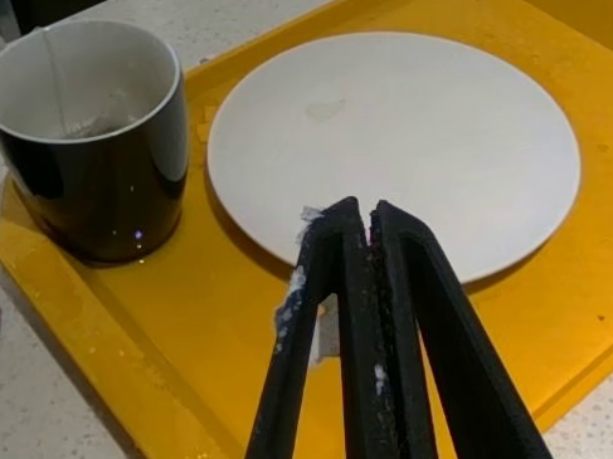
Query: Which vertical line of a 3x3 composition grid lies closer to the mug: left or right?
[1] right [2] left
Result: 2
Query: Were the photo reflected across its vertical midline, where would the mug end up, left or right?
[1] right [2] left
Result: 1
